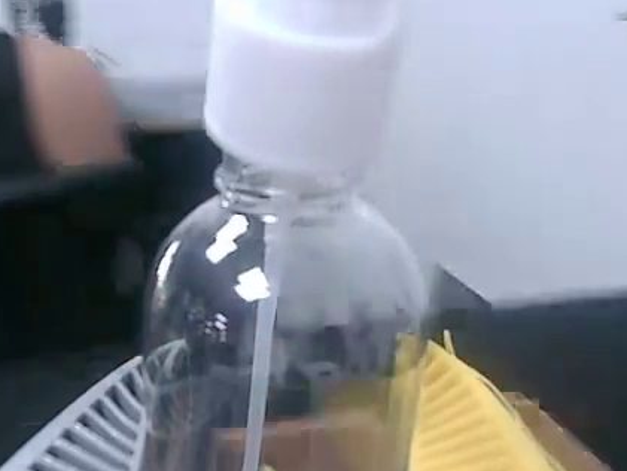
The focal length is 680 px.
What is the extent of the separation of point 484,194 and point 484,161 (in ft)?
0.214

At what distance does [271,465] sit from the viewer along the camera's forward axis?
0.092 meters

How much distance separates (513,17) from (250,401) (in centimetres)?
124.8

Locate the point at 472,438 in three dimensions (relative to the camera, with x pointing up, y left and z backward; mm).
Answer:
(-29, -23, -99)

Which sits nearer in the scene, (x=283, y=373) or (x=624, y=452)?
(x=283, y=373)

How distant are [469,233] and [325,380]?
137.6 cm

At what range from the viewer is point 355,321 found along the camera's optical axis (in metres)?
0.091

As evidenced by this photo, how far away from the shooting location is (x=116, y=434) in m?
0.099

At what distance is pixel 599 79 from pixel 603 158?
0.119 meters

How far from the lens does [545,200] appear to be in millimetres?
1183

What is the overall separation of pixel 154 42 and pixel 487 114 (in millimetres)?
937

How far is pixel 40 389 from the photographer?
0.442 m

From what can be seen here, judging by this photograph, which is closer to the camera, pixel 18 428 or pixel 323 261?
pixel 323 261

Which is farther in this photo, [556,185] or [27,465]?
[556,185]

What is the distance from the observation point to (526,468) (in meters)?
0.092

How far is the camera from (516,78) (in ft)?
4.008

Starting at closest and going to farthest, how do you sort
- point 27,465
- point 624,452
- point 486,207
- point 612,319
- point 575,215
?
point 27,465, point 624,452, point 612,319, point 575,215, point 486,207

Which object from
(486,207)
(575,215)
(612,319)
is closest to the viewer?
(612,319)

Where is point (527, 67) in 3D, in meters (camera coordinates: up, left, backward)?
(0.289, -0.369, -1.187)

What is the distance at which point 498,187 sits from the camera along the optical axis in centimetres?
131.1

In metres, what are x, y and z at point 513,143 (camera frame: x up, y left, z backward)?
(0.167, -0.363, -1.252)

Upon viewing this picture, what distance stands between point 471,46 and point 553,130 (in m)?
0.287

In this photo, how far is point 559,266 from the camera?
117.5 cm
